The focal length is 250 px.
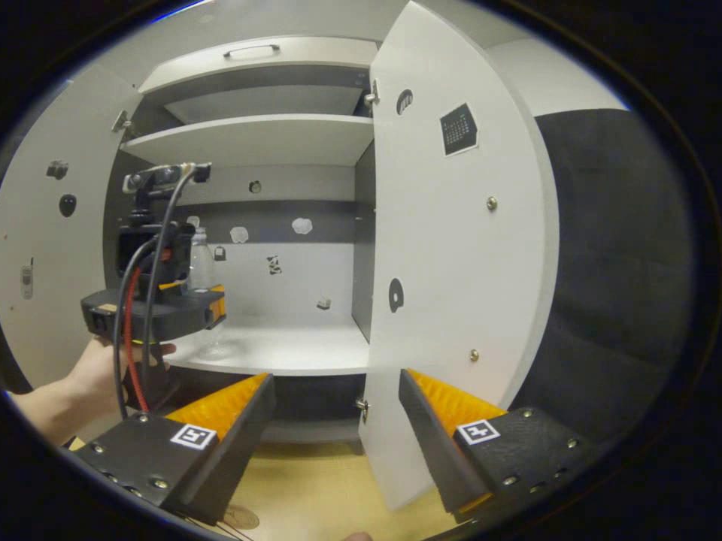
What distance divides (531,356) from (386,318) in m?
0.212

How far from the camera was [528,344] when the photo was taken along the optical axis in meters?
0.095

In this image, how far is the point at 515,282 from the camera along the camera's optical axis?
0.106 metres

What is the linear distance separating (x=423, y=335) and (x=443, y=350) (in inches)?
1.42

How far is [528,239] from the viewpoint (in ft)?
0.318

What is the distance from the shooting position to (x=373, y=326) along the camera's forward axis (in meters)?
0.345

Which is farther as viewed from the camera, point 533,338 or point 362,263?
point 362,263

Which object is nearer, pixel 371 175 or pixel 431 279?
pixel 431 279

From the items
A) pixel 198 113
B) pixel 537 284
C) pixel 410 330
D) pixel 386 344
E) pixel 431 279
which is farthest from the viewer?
pixel 198 113

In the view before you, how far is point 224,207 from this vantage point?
0.515 metres

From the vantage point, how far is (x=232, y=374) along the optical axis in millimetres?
538

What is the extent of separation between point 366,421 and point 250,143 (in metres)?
0.648

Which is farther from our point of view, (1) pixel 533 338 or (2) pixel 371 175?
(2) pixel 371 175

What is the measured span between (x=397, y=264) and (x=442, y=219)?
0.101 meters

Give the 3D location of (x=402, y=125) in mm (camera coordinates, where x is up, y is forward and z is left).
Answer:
(188, 226, -53)

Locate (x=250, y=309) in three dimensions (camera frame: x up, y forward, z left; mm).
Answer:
(-112, 558, 280)

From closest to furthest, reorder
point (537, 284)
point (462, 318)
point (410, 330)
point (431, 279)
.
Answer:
1. point (537, 284)
2. point (462, 318)
3. point (431, 279)
4. point (410, 330)

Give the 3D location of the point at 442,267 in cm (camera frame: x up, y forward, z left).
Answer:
(0.3, 17.8, -6.3)

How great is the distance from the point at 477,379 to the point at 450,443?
70 millimetres

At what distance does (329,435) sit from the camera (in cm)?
40.4

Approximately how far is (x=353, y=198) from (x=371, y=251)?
237 millimetres

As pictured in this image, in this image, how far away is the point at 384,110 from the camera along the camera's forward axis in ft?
0.889

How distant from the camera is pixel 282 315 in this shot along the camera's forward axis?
0.579 metres
